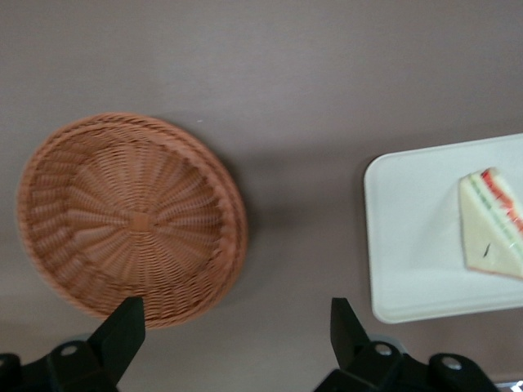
Let me know whether the tray located at 408,236 is farther from the camera than 34 cm.
Yep.
In this picture, how far from the camera is the sandwich located at 491,224?
45.2 cm.
Estimate depth: the basket located at 131,216.
44.1 cm.
How far would I have to move to get from the point at 21,187 to the basket located at 131,216 in a straight line?
13.0 cm.
How far into the scene is the point at 403,210, counting from the camera?
44.8 cm.
Range to the point at 463,272?
47.5 cm.
What distance separates the point at 315,26 from the camera?
38.5 cm.
